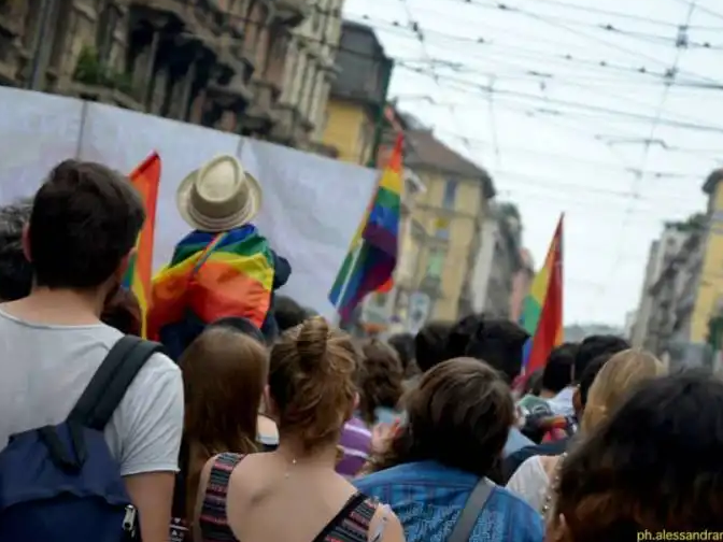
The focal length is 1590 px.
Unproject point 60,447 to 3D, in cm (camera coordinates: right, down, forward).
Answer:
(-58, 34, 308)

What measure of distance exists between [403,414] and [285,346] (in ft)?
2.85

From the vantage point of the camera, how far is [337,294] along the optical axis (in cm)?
1059

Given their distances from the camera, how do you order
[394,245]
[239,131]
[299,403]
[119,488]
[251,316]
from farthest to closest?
[239,131] > [394,245] > [251,316] > [299,403] > [119,488]

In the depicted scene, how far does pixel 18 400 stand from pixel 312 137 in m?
45.3

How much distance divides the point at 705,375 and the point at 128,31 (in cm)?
2590

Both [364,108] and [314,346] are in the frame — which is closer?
[314,346]

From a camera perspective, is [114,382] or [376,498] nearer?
[114,382]

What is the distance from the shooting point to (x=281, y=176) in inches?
432

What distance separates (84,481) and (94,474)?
0.03 metres

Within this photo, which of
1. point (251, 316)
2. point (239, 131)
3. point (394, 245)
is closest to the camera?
point (251, 316)

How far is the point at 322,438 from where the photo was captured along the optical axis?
404cm

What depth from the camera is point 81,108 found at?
33.9ft

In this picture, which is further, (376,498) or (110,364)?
(376,498)

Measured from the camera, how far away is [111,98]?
24.8m

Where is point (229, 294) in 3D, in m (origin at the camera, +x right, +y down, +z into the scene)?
(-0.56, 0.10, 6.72)

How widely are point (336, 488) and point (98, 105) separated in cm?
669

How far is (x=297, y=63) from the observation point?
4392 centimetres

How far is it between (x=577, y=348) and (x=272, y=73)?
1328 inches

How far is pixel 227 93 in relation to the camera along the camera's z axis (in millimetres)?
34122

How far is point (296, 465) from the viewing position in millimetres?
4022

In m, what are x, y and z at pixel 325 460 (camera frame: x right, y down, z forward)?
(-0.09, 0.48, 4.04)

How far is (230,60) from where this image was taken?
109ft
